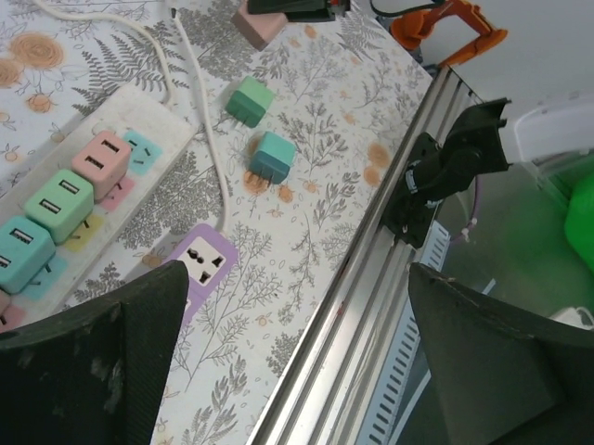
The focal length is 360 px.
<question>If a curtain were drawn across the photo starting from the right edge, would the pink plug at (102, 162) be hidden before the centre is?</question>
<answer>no</answer>
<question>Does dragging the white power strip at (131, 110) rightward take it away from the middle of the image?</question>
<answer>no</answer>
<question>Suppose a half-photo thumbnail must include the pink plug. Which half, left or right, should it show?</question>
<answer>left</answer>
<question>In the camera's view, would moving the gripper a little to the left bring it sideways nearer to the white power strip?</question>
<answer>yes</answer>
